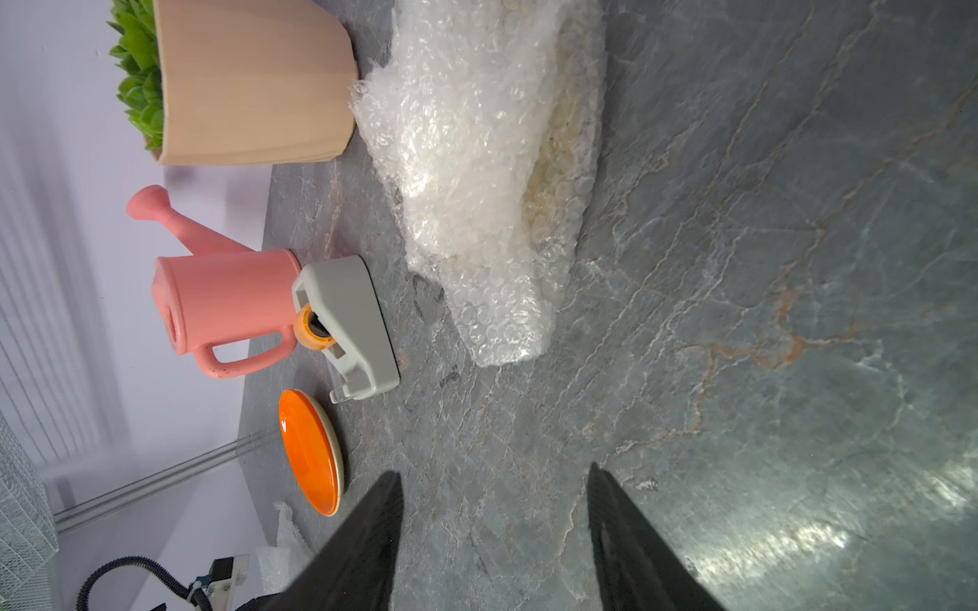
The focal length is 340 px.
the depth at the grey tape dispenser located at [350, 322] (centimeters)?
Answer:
28.2
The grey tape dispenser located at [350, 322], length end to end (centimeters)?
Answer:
11.1
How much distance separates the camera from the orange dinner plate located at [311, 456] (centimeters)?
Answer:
44.2
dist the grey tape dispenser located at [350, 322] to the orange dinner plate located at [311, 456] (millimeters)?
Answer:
261
